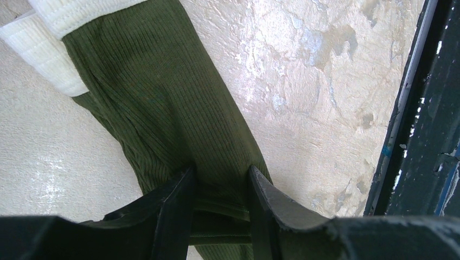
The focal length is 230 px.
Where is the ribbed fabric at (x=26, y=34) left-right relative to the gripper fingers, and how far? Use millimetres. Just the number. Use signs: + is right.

-82

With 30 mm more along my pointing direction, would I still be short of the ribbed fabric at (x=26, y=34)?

No

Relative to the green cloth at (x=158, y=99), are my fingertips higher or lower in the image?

Lower

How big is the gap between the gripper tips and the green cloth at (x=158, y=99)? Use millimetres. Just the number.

58

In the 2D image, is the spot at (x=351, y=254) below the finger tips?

Yes

